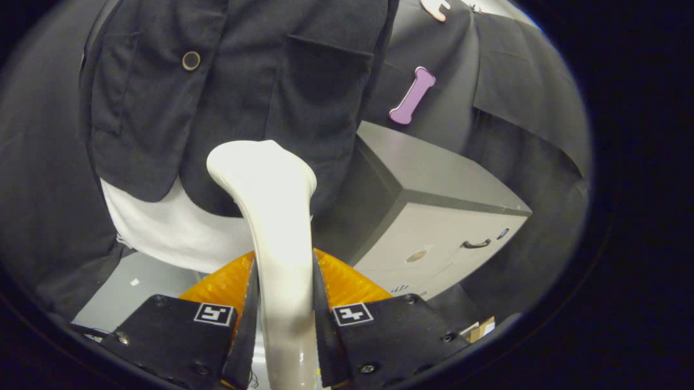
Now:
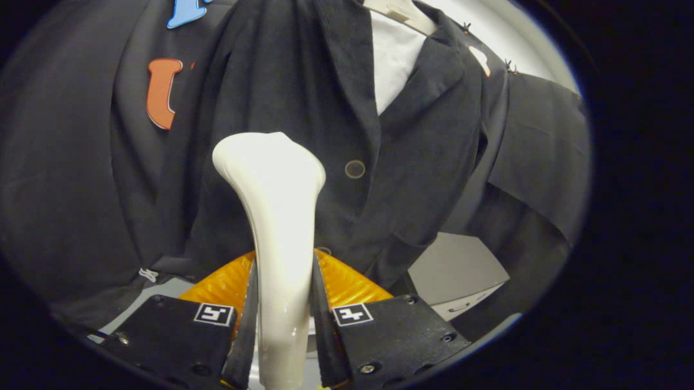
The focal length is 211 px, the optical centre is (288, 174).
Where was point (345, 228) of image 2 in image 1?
[203, 31]
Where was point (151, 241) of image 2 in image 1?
hidden
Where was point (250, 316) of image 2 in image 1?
on the gripper
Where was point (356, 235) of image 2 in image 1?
[221, 40]
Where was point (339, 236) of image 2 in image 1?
[199, 41]
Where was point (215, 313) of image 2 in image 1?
on the gripper
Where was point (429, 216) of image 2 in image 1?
[330, 25]
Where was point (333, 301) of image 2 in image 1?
on the gripper
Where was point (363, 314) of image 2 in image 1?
on the gripper
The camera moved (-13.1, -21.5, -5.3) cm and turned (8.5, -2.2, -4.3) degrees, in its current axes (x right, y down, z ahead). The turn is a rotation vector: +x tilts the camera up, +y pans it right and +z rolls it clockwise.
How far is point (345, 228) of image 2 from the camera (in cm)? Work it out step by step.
Match in image 1: (203, 31)
Lens distortion: too large to triangulate
Depth by eye ≈ 22.8 cm
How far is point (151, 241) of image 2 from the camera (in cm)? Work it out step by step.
Match in image 1: hidden, so can't triangulate
Depth by eye ≈ 90.5 cm
